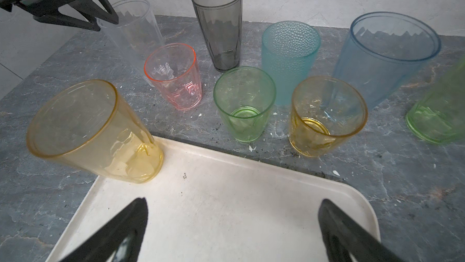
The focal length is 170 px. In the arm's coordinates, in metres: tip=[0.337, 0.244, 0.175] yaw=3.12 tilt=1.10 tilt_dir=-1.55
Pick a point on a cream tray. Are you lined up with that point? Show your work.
Cream tray: pixel (237, 207)
Spot straight below the gripper: (246, 229)
Gap right in the image: about -0.013 m
Gap up in the image: about 0.024 m
Image right, in the arm's axes = (cos(yaw), sin(yaw)) = (cos(3.12), sin(3.12)) = (-1.000, 0.022)
Image up, in the arm's axes = (-sin(yaw), cos(yaw)) = (-0.022, -1.000)
Move = gap right * image right + gap up * image up = -0.013 * (-1.000, 0.022) + 0.024 * (-0.022, -1.000) = (0.012, -0.024) m
Target = tip + move = (0.337, 0.244) + (0.012, -0.024) = (0.349, 0.220) m
Length of the move = sqrt(0.012^2 + (-0.024)^2) = 0.027 m
Lined up (within 0.02 m)? 0.027 >= 0.02, so no
